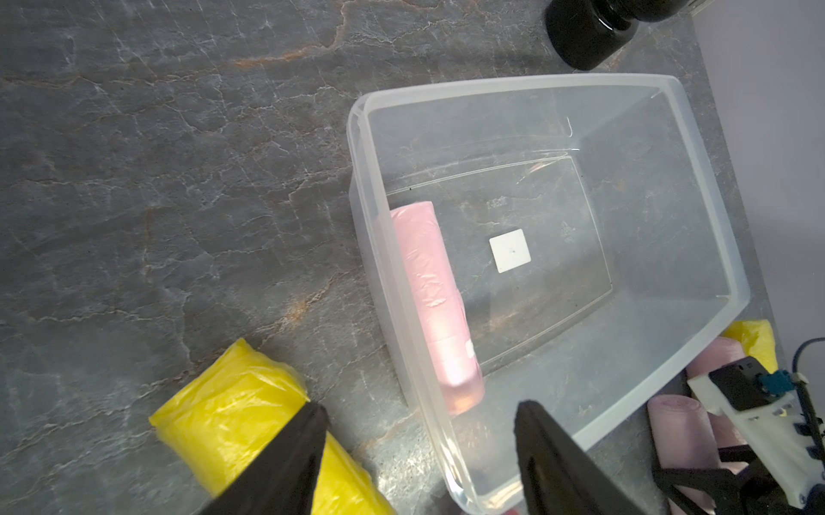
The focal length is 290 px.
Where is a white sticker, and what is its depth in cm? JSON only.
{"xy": [511, 252], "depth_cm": 27.0}
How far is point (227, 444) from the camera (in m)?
0.13
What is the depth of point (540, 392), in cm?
26.1
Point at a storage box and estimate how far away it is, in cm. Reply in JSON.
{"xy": [568, 158], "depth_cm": 31.9}
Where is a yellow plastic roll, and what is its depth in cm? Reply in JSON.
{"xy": [221, 419], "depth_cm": 13.4}
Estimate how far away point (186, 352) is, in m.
0.17
